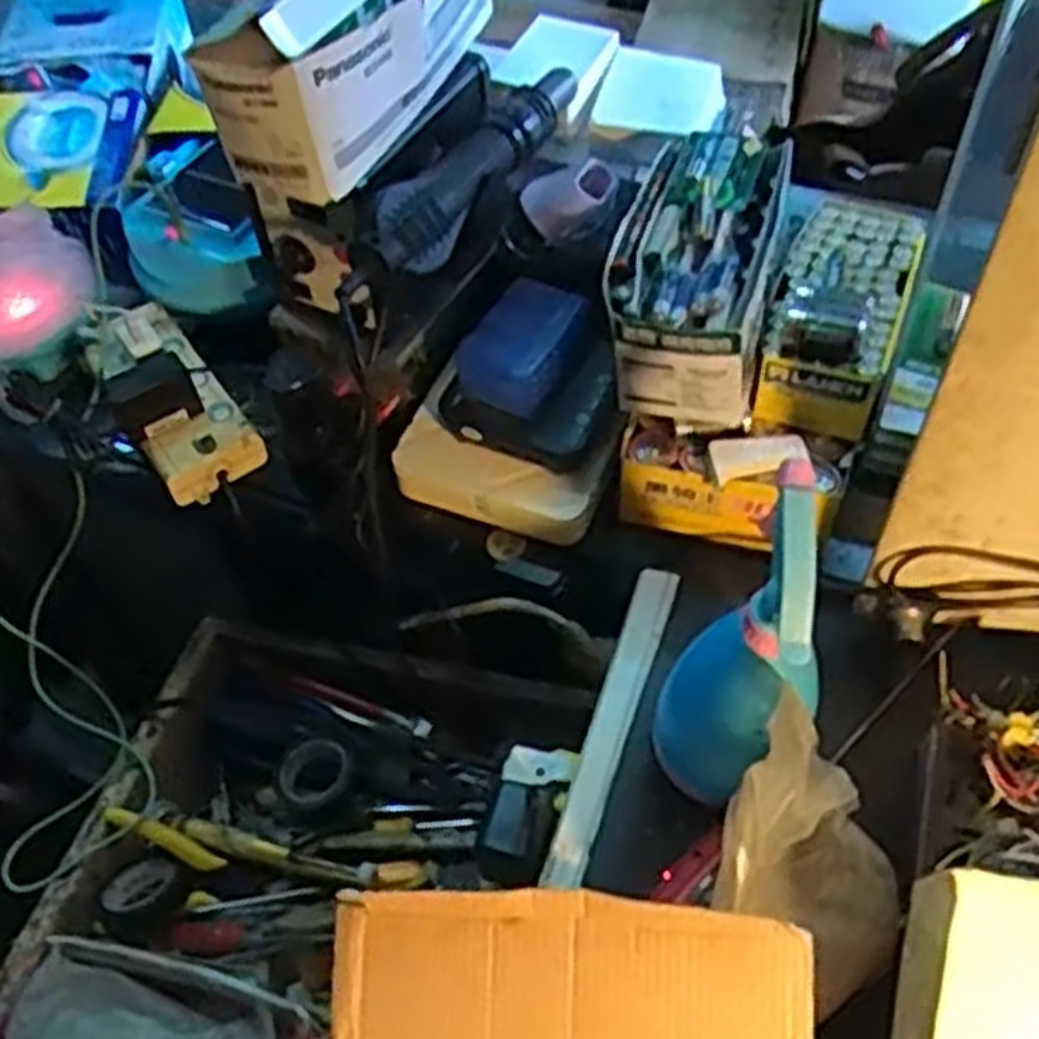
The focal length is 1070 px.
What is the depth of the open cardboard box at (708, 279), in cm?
68.8
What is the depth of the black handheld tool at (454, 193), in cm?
65.2
